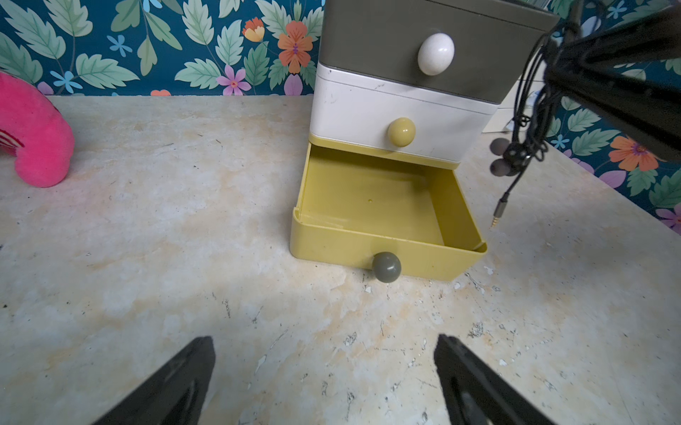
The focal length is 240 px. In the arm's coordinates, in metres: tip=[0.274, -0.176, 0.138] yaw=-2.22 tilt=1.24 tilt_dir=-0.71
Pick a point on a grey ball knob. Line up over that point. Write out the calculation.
Grey ball knob: pixel (386, 266)
Going straight down, the gripper lands at: (300, 402)
Error right in the picture: about 0.071 m
Error up in the picture: about 0.095 m
Picture right, in the arm's axes = (cos(yaw), sin(yaw)) = (cos(-2.22), sin(-2.22)) = (-0.605, -0.797)
Picture up, in the arm's axes = (-sin(yaw), cos(yaw)) = (0.797, -0.605)
Move = error right * picture right + error up * picture up = 0.071 * (-0.605, -0.797) + 0.095 * (0.797, -0.605) = (0.033, -0.114) m
New position = tip + move = (0.274, -0.176) + (0.033, -0.114) = (0.307, -0.290) m
Length of the move = sqrt(0.033^2 + (-0.114)^2) = 0.119 m
Already lined up (within 0.02 m)? 0.119 >= 0.02, so no
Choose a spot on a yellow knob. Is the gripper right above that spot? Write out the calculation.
Yellow knob: pixel (403, 129)
Going straight down, the gripper lands at: (300, 402)
Error right in the picture: about 0.078 m
Error up in the picture: about 0.203 m
Picture right, in the arm's axes = (cos(yaw), sin(yaw)) = (cos(-2.22), sin(-2.22)) = (-0.605, -0.797)
Picture up, in the arm's axes = (-sin(yaw), cos(yaw)) = (0.797, -0.605)
Move = error right * picture right + error up * picture up = 0.078 * (-0.605, -0.797) + 0.203 * (0.797, -0.605) = (0.115, -0.185) m
New position = tip + move = (0.274, -0.176) + (0.115, -0.185) = (0.389, -0.361) m
Length of the move = sqrt(0.115^2 + (-0.185)^2) = 0.218 m
Lined up (within 0.02 m)? 0.218 >= 0.02, so no
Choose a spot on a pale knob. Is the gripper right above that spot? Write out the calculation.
Pale knob: pixel (436, 52)
Going straight down, the gripper lands at: (300, 402)
Error right in the picture: about 0.080 m
Error up in the picture: about 0.199 m
Picture right, in the arm's axes = (cos(yaw), sin(yaw)) = (cos(-2.22), sin(-2.22)) = (-0.605, -0.797)
Picture up, in the arm's axes = (-sin(yaw), cos(yaw)) = (0.797, -0.605)
Move = error right * picture right + error up * picture up = 0.080 * (-0.605, -0.797) + 0.199 * (0.797, -0.605) = (0.110, -0.184) m
New position = tip + move = (0.274, -0.176) + (0.110, -0.184) = (0.384, -0.360) m
Length of the move = sqrt(0.110^2 + (-0.184)^2) = 0.214 m
Lined up (within 0.02 m)? 0.214 >= 0.02, so no
